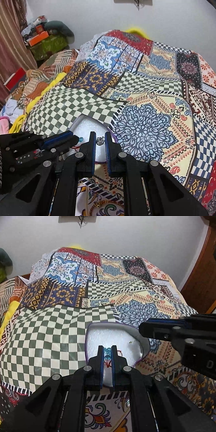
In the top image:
the spot at column 23, row 150–the spot at column 85, row 150 distance (centimetres) = 10.2
far object the spot at column 133, row 105 vs the spot at column 85, row 150 = spot at column 133, row 105
more distant: the spot at column 92, row 93 or the spot at column 23, row 150 = spot at column 92, row 93
range the spot at column 170, row 144 to the spot at column 84, row 171 (centimetres) = 15.6
